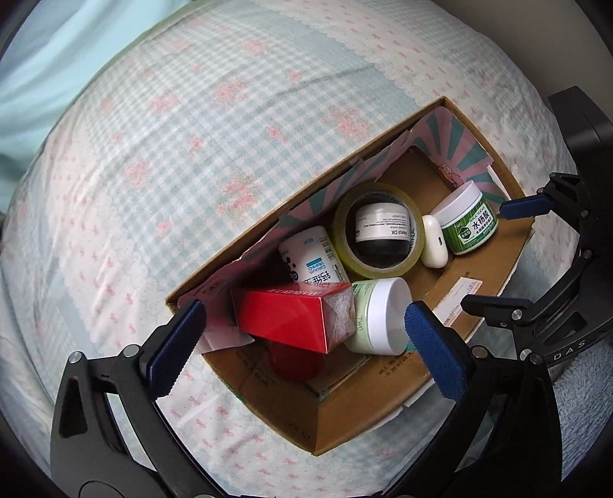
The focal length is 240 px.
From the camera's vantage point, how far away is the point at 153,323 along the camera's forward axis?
0.755ft

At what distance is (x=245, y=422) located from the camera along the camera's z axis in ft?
0.710

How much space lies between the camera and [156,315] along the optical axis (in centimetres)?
23.2

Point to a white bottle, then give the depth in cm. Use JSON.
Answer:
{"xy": [310, 264], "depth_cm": 20.2}

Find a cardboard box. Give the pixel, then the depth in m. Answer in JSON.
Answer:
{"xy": [383, 402], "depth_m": 0.146}

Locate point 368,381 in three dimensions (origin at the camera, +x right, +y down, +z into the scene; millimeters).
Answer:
(58, 136, 183)

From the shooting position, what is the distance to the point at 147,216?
0.248m

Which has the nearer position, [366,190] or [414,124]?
[414,124]

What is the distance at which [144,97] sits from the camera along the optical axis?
27.2 cm

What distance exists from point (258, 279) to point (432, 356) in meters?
0.187

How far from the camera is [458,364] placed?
61 mm

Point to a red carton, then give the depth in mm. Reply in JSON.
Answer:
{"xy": [295, 318], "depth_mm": 157}

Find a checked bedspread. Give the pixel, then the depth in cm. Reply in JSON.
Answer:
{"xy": [172, 153], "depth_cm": 26.0}

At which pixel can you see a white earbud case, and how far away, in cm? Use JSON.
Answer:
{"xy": [433, 245], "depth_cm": 21.9}

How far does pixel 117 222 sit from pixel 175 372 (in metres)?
0.275

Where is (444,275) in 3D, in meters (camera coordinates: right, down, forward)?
(0.156, 0.046, 0.232)

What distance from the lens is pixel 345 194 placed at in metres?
0.222

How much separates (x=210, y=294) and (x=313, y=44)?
0.387 meters

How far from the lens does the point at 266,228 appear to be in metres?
0.164

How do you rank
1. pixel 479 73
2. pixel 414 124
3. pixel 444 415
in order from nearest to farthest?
pixel 414 124 → pixel 444 415 → pixel 479 73

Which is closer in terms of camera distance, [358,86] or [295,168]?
[295,168]

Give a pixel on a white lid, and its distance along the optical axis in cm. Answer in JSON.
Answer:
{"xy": [379, 318], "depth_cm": 16.3}

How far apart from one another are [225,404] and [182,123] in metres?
0.368
